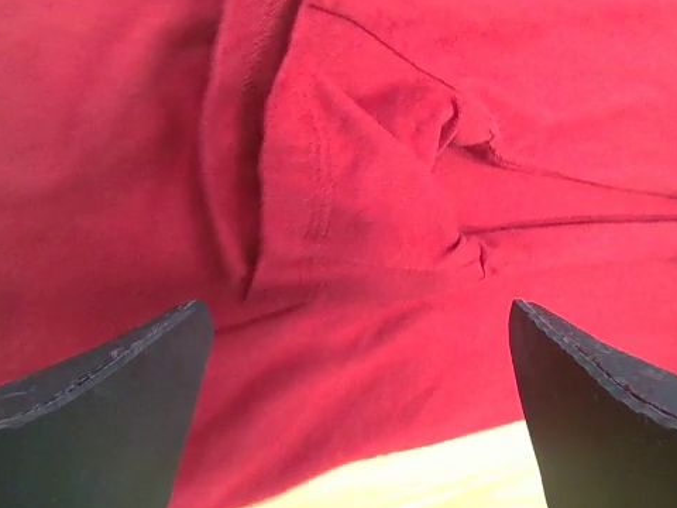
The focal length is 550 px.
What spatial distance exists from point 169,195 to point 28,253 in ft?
0.14

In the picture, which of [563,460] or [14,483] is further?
[563,460]

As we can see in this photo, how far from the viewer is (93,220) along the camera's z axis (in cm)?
16.9

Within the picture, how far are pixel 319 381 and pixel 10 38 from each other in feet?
0.48

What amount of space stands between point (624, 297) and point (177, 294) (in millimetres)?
224

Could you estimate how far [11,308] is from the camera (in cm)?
16.5

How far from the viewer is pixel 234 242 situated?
0.611 feet

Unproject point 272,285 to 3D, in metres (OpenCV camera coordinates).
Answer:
(-0.022, 0.011, 0.194)

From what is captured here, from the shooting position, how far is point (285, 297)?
0.648 ft

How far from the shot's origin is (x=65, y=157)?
163 mm

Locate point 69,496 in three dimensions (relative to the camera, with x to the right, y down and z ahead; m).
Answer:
(-0.041, 0.037, 0.088)

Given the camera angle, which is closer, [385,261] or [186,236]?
[186,236]

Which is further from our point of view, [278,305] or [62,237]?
[278,305]

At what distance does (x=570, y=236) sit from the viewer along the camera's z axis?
0.826ft

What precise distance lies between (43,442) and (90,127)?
10.9 centimetres

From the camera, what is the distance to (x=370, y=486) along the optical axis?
9.18 inches

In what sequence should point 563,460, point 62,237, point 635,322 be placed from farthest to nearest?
point 635,322, point 62,237, point 563,460

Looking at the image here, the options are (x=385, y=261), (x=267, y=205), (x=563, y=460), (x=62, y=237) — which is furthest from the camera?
(x=385, y=261)

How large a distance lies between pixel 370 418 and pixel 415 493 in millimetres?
49

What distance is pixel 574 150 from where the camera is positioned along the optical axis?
24.4 centimetres

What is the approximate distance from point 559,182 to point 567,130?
0.02 m

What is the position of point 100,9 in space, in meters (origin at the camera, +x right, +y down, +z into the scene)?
(-0.067, -0.069, 0.160)

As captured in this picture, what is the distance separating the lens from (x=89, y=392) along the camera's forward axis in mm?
94
